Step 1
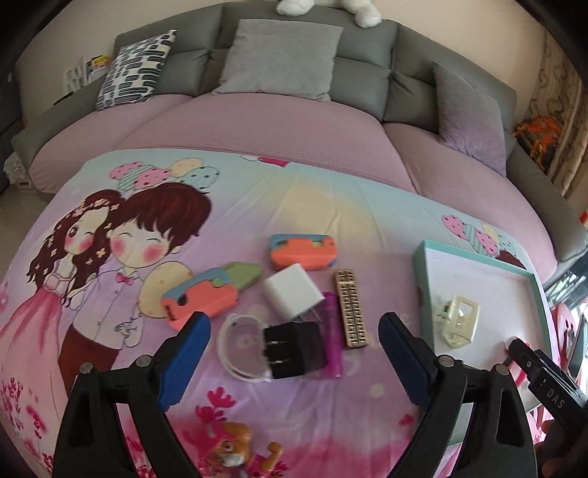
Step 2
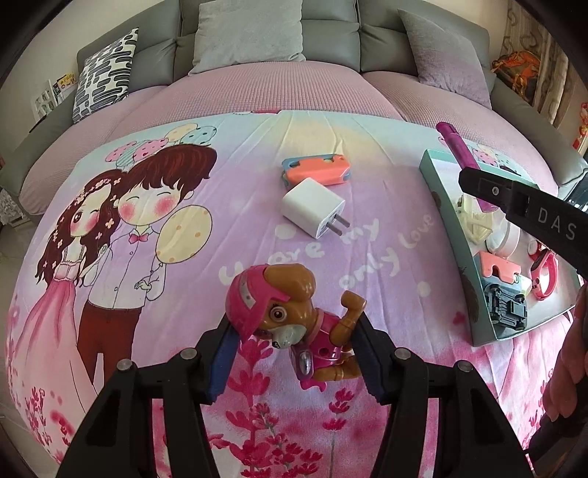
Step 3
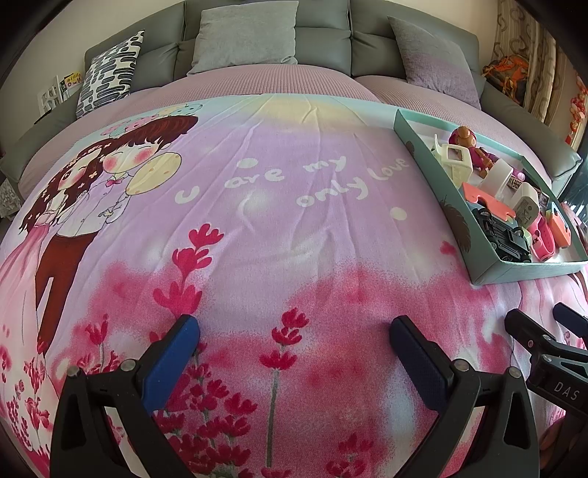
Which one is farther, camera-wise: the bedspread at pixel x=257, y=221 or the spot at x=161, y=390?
the bedspread at pixel x=257, y=221

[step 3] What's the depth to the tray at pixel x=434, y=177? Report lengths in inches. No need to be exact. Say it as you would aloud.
six inches

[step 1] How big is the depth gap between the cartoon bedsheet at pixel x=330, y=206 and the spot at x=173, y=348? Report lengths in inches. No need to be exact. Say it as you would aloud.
nine inches

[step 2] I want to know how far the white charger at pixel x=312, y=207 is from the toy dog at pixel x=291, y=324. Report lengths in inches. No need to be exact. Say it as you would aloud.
five inches

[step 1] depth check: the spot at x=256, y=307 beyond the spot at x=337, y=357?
yes

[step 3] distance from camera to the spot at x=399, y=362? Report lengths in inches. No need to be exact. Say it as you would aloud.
four inches

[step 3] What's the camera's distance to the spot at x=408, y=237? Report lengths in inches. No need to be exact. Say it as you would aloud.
six inches

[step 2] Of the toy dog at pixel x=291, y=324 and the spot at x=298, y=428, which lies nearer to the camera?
the toy dog at pixel x=291, y=324

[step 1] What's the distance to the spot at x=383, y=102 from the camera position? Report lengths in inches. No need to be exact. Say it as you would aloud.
twenty-eight inches

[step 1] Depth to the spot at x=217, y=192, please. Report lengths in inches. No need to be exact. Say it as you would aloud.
eleven inches

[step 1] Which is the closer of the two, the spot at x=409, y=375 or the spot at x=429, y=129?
the spot at x=409, y=375

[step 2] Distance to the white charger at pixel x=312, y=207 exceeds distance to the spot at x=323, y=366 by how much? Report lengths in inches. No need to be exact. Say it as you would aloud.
three inches

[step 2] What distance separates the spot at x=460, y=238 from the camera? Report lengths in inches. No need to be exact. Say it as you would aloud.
seven inches

